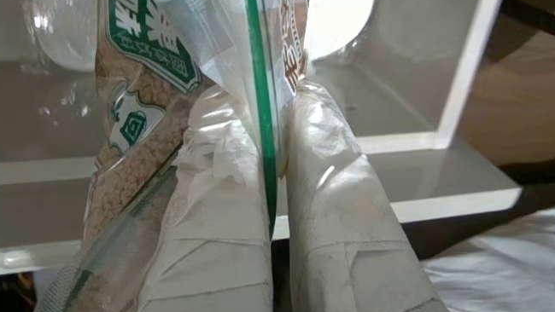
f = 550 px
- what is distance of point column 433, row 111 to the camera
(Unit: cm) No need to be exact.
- About 41 cm.
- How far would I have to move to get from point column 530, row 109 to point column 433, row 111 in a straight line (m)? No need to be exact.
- About 1.00 m.
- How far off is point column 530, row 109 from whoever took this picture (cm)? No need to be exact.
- About 130 cm.
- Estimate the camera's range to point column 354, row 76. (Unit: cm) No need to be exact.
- About 48 cm.
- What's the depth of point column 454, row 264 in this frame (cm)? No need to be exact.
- About 82 cm.
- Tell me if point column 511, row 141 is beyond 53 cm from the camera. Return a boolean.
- True
